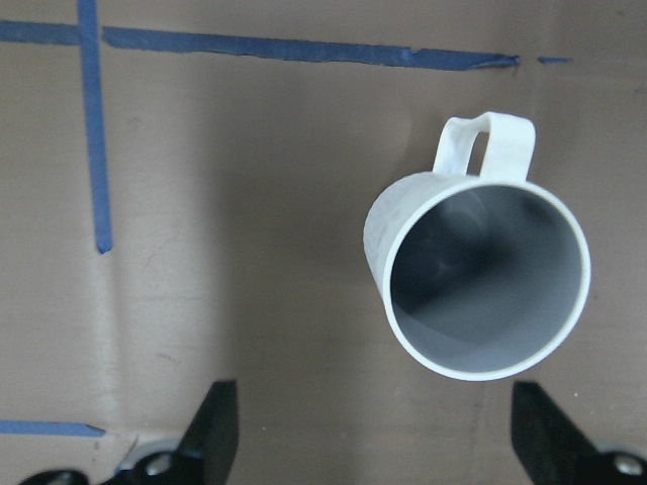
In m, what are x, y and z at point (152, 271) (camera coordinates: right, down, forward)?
(-0.107, 0.017, 0.282)

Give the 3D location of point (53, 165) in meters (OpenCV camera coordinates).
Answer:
(-0.157, -0.043, 0.264)

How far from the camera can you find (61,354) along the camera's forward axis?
292 millimetres

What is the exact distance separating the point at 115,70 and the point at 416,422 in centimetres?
28.1

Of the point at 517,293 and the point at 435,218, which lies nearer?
the point at 517,293

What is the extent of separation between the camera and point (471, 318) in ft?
0.79

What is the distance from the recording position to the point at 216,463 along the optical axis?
0.362ft

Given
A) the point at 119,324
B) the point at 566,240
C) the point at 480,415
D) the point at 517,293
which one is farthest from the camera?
the point at 480,415

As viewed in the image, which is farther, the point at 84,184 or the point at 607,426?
the point at 607,426

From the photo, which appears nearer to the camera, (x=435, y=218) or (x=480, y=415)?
(x=435, y=218)

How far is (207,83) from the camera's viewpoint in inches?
10.14

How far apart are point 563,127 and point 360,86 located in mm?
120

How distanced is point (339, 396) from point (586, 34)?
25.9 cm

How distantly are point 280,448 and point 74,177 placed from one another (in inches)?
8.37

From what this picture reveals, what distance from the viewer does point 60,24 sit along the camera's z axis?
0.25 m

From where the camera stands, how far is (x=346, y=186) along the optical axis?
27.4cm

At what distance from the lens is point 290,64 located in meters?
0.26

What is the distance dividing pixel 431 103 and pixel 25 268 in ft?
0.84

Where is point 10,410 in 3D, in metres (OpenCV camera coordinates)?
(-0.206, 0.108, 0.301)

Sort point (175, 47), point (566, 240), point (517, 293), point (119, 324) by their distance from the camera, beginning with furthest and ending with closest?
point (119, 324) > point (175, 47) > point (517, 293) > point (566, 240)

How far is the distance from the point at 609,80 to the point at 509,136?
12.2cm

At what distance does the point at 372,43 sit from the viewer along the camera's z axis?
256 millimetres

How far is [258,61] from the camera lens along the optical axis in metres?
0.26
